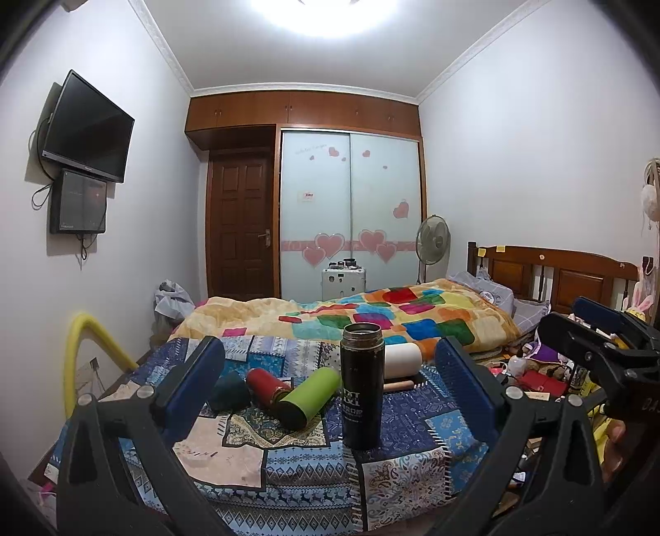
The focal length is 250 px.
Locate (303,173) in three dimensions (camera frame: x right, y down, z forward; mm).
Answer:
(-262, -904, 2376)

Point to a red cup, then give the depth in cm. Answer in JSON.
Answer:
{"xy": [267, 386], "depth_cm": 44.7}

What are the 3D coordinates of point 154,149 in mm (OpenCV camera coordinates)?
(-1442, -954, 1540)

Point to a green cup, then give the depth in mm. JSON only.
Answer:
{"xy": [307, 396], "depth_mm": 410}

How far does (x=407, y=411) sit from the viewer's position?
425 millimetres

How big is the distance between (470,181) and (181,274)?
2.859 m

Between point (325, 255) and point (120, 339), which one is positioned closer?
point (120, 339)

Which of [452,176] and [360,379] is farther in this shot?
[452,176]

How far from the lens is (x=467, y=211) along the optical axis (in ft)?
6.083

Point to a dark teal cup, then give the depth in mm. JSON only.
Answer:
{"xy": [229, 390], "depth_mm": 425}

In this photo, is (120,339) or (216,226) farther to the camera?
(216,226)

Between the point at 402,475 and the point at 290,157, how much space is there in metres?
2.544

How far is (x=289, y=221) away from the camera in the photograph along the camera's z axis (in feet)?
7.895

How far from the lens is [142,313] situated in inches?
57.98

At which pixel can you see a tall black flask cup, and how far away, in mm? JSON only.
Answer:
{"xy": [361, 385], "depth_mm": 316}

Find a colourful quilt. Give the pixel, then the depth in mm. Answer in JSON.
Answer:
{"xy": [383, 317], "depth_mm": 1122}

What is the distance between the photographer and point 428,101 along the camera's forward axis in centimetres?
217.0

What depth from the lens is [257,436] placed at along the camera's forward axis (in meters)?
0.356

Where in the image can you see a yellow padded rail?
(71, 357)

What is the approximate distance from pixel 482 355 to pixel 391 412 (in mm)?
767

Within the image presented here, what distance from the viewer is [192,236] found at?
2.635 m

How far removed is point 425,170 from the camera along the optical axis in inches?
97.76

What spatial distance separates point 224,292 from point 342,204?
1.790 m
